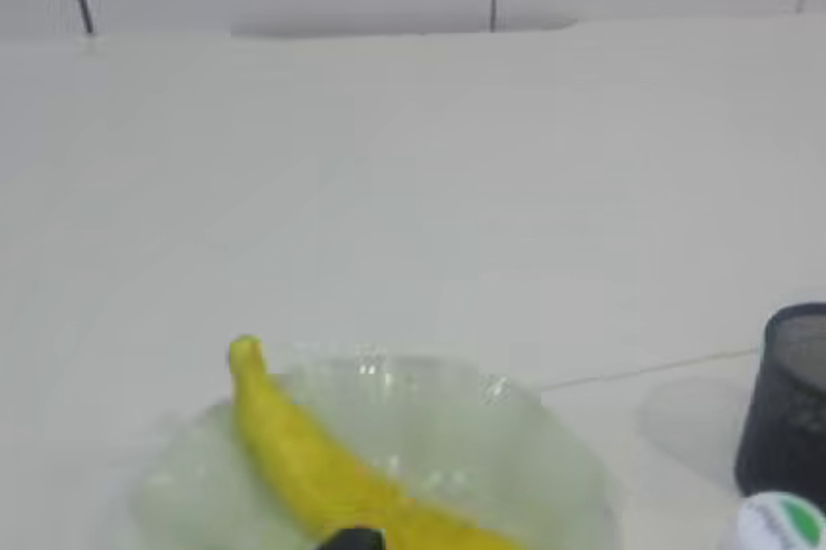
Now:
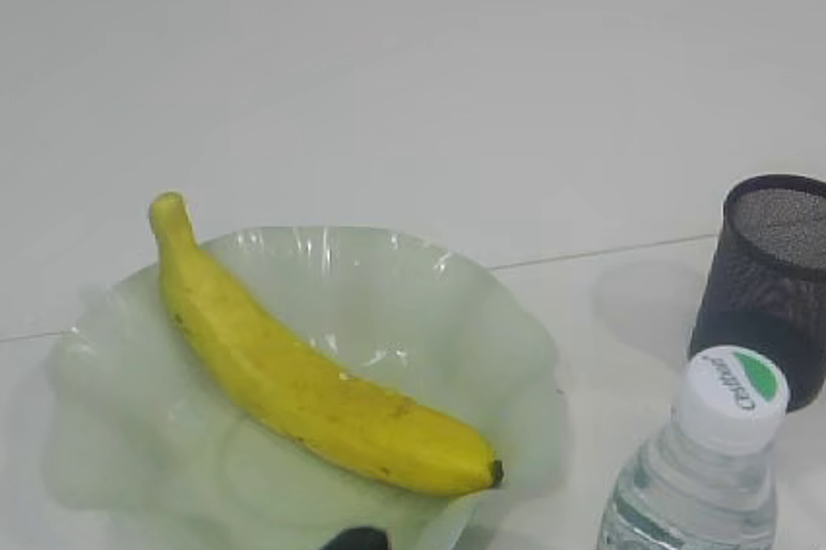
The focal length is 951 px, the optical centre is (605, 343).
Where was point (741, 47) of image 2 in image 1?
[777, 164]
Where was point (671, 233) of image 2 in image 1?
[714, 349]
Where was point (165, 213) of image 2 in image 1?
[242, 353]
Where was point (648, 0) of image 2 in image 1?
[687, 122]
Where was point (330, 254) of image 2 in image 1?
[391, 381]
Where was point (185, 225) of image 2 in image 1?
[258, 363]
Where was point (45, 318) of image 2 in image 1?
[127, 445]
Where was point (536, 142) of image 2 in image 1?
[582, 262]
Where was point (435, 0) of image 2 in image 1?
[486, 129]
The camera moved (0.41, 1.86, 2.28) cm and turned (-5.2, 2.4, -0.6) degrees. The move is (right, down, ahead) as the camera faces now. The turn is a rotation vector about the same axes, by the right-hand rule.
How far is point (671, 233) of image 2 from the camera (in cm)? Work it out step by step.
Same point in image 1: (714, 349)
Lens distortion: small
With the camera's turn undone = (714, 349) rotated by (5.2, -2.4, 0.6) degrees = (674, 264)
Parallax in y = 264 − 233 = 31 px
Pixels from centre = 264 − 343 = -79 px
Depth = (focal length × move down − pixels from centre × move ahead) ÷ parallax = (951 × 1.86 − (-79) × 2.28) ÷ 31 = (1768.86 − (-180.12)) ÷ 31 = 1948.98 ÷ 31 = 62.9 cm
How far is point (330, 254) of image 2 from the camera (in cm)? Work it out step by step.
Same point in image 1: (391, 381)
Lens distortion: small
With the camera's turn undone = (391, 381) rotated by (5.2, -2.4, 0.6) degrees = (349, 292)
Parallax in y = 292 − 254 = 38 px
Pixels from centre = 292 − 343 = -51 px
Depth = (focal length × move down − pixels from centre × move ahead) ÷ parallax = (951 × 1.86 − (-51) × 2.28) ÷ 38 = (1768.86 − (-116.28)) ÷ 38 = 1885.14 ÷ 38 = 49.6 cm
